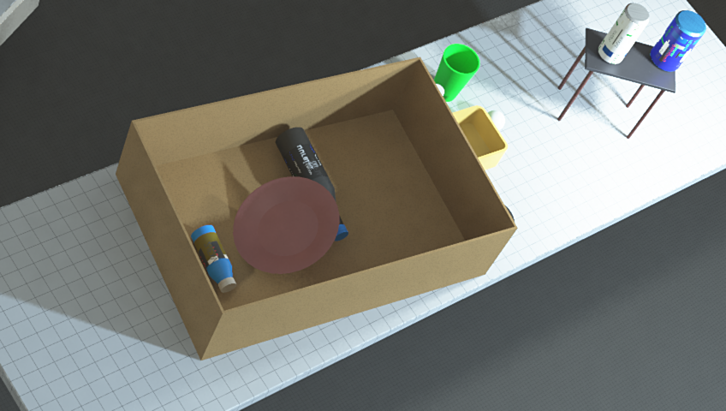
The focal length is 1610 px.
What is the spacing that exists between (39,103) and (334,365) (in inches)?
35.96

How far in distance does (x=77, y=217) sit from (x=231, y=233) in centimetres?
28.0

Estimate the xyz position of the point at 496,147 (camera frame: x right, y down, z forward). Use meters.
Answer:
(0.267, -0.115, 3.206)

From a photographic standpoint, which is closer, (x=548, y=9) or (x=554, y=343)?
(x=548, y=9)

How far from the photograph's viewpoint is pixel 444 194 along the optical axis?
3.115 m

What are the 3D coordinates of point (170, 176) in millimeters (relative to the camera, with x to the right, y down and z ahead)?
(-354, -53, 2968)

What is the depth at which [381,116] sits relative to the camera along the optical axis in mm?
3195

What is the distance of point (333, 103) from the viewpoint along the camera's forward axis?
3.075 m

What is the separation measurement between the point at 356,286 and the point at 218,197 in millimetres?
340

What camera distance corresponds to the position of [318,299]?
9.134 feet

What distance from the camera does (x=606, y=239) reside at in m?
3.992

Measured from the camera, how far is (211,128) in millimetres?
2945

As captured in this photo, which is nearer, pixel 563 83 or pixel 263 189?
pixel 263 189

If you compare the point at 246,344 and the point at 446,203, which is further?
the point at 446,203

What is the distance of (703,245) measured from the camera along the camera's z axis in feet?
13.370

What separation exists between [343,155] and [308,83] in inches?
8.07

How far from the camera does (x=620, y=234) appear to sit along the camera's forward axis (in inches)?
158.04
